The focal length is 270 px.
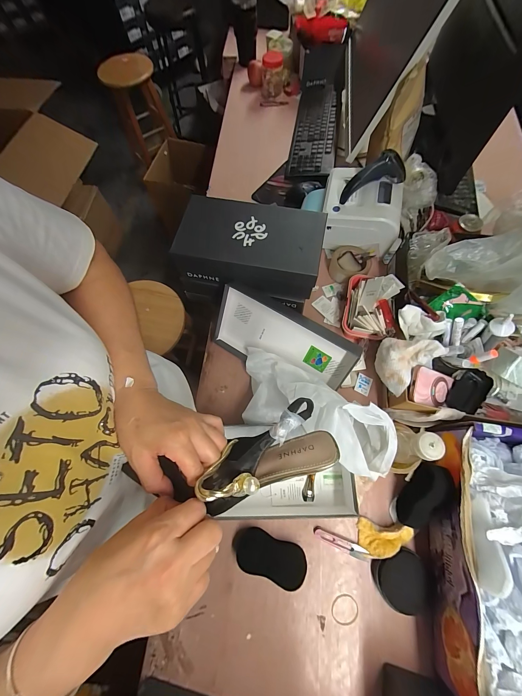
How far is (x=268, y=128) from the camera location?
3.320 feet

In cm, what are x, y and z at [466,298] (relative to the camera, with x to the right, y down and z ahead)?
(40.3, -9.8, 52.4)

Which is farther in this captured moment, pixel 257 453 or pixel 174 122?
pixel 174 122

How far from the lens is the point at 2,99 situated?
1.047 meters

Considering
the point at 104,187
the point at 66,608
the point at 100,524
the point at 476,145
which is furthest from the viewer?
the point at 104,187

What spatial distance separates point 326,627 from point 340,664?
2.02 inches

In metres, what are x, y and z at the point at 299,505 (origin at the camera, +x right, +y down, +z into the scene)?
(0.077, 0.312, 0.529)

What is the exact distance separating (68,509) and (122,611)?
0.282 ft

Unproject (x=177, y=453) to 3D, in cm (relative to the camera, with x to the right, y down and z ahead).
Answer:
(-7.9, 10.0, 25.2)

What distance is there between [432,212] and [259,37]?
920mm

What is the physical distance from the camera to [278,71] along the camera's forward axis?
900 millimetres

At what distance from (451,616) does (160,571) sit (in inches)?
19.37

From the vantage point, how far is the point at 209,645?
1.524ft

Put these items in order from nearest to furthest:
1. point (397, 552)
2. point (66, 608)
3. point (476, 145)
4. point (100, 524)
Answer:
point (66, 608) < point (100, 524) < point (397, 552) < point (476, 145)

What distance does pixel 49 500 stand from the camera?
0.667ft

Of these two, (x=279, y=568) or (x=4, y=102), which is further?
(x=4, y=102)

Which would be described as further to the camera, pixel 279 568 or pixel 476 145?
pixel 476 145

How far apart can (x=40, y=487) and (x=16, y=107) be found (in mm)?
1554

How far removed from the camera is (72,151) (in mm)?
1113

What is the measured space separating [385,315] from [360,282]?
0.123m

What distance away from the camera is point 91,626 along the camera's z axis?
18.4 cm

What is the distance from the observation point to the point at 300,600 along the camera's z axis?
479 mm

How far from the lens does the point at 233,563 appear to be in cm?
50.3
